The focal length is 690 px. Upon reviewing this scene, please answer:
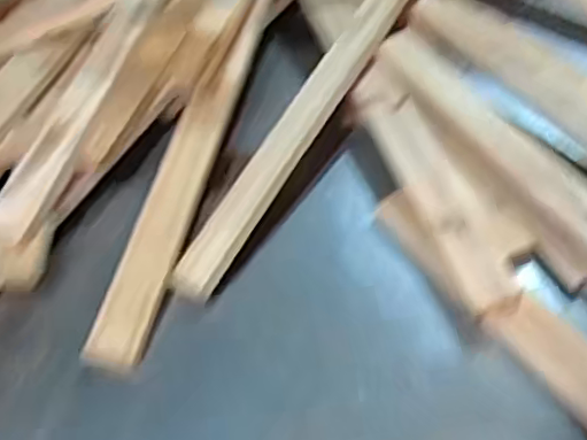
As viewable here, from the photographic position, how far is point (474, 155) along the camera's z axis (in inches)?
22.31

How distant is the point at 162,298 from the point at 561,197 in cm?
32.9

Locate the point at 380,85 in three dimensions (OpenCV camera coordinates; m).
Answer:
(0.081, -0.125, 0.628)

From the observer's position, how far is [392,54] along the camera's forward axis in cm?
64.2

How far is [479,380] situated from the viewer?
0.486m

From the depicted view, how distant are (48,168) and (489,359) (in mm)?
399

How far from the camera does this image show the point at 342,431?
0.481m

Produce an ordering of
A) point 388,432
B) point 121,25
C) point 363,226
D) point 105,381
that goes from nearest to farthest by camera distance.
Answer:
1. point 388,432
2. point 105,381
3. point 363,226
4. point 121,25

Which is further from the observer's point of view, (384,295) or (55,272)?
(55,272)

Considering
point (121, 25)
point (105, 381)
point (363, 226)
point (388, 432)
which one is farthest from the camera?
point (121, 25)

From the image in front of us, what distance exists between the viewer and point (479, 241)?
542 mm

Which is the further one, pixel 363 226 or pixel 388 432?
pixel 363 226

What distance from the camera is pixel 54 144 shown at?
622 mm

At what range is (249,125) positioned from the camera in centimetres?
78.0

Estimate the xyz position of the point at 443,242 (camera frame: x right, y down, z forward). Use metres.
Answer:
(0.121, 0.019, 0.545)

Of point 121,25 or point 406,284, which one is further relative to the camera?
point 121,25

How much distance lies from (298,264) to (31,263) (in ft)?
0.708

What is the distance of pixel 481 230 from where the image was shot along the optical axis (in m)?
0.544

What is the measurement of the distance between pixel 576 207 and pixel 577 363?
12.7 centimetres

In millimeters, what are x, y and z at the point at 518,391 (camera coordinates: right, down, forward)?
(157, 119, 473)

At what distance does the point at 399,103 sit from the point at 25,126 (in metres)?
0.351

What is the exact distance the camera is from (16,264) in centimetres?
58.1

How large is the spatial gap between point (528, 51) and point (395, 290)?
10.74 inches
